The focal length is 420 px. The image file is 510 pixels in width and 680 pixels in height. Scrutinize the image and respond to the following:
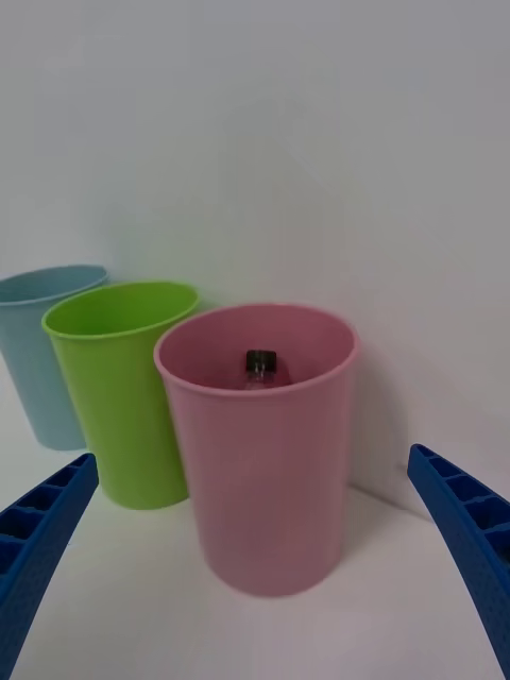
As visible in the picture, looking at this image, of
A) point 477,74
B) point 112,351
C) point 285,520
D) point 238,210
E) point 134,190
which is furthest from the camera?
point 134,190

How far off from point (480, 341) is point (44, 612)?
0.438m

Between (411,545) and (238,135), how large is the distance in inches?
16.71

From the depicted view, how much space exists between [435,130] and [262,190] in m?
0.160

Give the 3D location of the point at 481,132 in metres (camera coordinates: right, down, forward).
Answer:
(0.156, -0.143, 0.279)

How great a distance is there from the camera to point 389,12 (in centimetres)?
28.3

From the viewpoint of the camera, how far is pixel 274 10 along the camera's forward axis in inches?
12.96

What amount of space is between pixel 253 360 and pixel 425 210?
0.203 m

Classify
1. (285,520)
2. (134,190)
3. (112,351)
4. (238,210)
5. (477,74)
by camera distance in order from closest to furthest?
(477,74) → (285,520) → (112,351) → (238,210) → (134,190)

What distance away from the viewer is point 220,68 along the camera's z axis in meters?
0.378

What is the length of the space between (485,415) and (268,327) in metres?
0.206

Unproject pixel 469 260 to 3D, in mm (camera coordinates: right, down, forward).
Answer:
(166, -63, 315)

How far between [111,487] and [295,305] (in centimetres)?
28.6

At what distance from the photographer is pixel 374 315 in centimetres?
38.1

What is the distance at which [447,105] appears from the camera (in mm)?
285

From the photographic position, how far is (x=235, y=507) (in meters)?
0.325

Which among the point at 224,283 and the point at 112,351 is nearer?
the point at 112,351

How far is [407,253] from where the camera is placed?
0.341 m

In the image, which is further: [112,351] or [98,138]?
[98,138]

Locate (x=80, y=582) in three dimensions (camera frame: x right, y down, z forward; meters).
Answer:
(-0.159, 0.224, 0.386)

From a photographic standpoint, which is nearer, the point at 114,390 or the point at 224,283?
the point at 114,390

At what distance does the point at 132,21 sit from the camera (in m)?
0.417

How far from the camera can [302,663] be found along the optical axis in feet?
1.030
